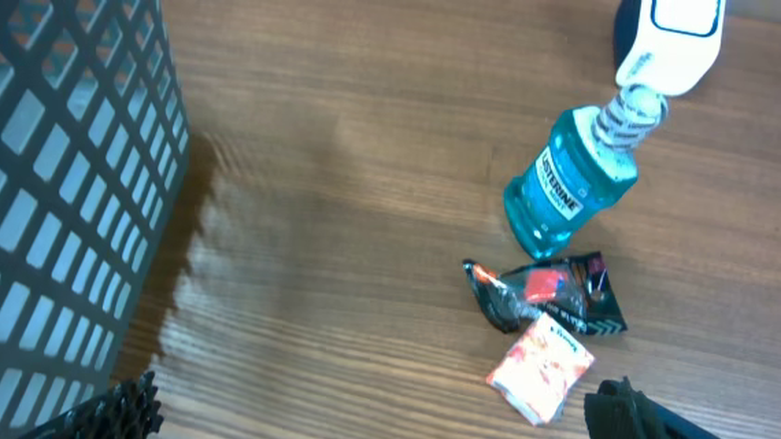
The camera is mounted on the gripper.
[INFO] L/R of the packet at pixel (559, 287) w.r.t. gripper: Right.
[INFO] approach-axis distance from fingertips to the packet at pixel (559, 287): 0.257m.
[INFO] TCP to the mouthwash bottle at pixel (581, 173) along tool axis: 0.237m.
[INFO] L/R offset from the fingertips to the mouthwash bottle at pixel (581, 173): 0.150m right.
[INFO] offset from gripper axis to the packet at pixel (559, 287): 0.162m right, 0.125m down.
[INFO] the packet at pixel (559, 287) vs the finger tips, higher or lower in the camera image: Higher.
